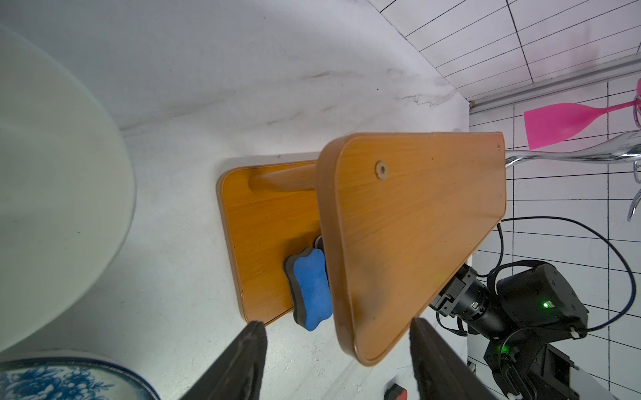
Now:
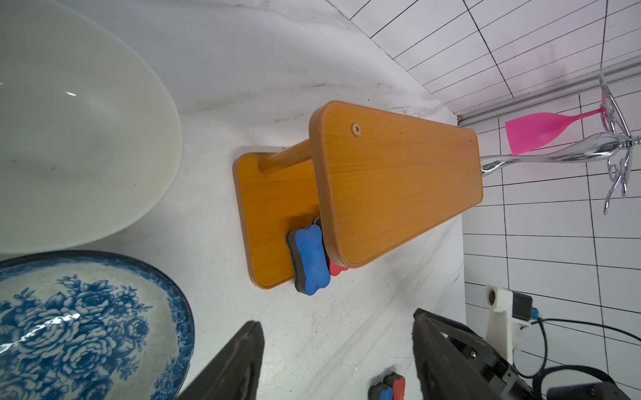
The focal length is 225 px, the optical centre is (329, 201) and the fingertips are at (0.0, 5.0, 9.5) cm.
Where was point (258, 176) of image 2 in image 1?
[248, 195]
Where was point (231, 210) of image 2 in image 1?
[216, 240]
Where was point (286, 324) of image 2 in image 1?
[284, 359]
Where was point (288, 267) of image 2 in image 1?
[286, 298]
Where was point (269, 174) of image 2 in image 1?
[262, 193]
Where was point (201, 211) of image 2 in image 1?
[176, 246]
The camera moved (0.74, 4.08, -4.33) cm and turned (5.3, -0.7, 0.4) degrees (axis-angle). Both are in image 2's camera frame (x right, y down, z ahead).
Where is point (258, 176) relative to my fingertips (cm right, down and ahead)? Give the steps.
Same point in image 1: (248, 195)
Lens distortion: small
Without the rotation = (248, 195) rotated by (-5.3, 0.7, -0.4) degrees = (251, 216)
Shift in y = 216 - 176 = 40 px
Pixels from centre = 216 - 201 = 15 px
Depth = (focal length · move down - pixels from centre · move ahead) / shift = (225 · 4.08 - 15 · (-4.33)) / 40 = (918 - (-64.95)) / 40 = 982.95 / 40 = 24.6 cm
Right of the camera = (x - centre x) · depth / focal length = (258 - 329) · 24.6 / 225 = -7.8 cm
Down from the camera = (y - centre y) · depth / focal length = (176 - 201) · 24.6 / 225 = -2.7 cm
From the fingertips = (right, down, depth) - fingertips = (-7.8, -2.7, 24.6) - (0.0, 5.0, 9.5) = (-7.8, -7.7, 15.1) cm
Is that point where the fingertips would close? no
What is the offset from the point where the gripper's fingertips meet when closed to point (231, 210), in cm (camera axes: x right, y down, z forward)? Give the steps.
Same point in image 1: (216, 240)
Lens distortion: small
Without the rotation = (216, 240) rotated by (-5.3, 0.7, -0.4) degrees = (217, 262)
Shift in y = 262 - 210 = 52 px
Pixels from centre = 262 - 201 = 61 px
Depth = (focal length · move down - pixels from centre · move ahead) / shift = (225 · 4.08 - 61 · (-4.33)) / 52 = (918 - (-264.13)) / 52 = 1182.13 / 52 = 22.7 cm
Right of the camera = (x - centre x) · depth / focal length = (231 - 329) · 22.7 / 225 = -9.9 cm
Down from the camera = (y - centre y) · depth / focal length = (210 - 201) · 22.7 / 225 = 0.9 cm
From the fingertips = (right, down, depth) - fingertips = (-9.9, 0.9, 22.7) - (0.0, 5.0, 9.5) = (-9.9, -4.1, 13.2) cm
Is that point where the fingertips would close? no
